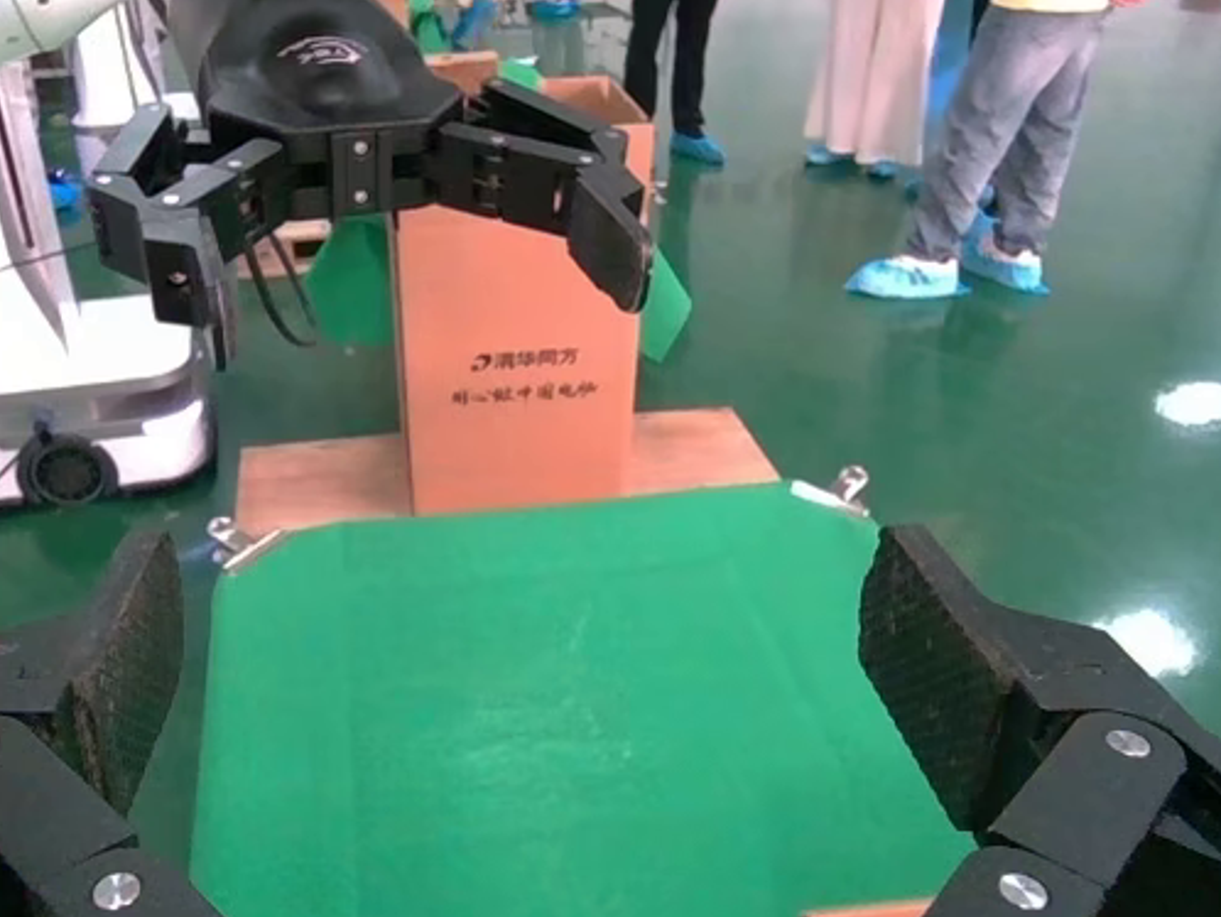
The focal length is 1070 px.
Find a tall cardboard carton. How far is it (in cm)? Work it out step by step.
Pixel: (521, 351)
Endpoints: (400, 363), (637, 346)
Size in the image = sqrt((637 - 400)^2 + (363 - 346)^2) = 238 px
Real size: about 40.3 cm
Distance from the camera = focal length * real size / size in the image = 1070 * 40.3 / 238 = 181.2 cm
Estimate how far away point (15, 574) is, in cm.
202.6
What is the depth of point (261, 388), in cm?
254.3
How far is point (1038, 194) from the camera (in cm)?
274.8
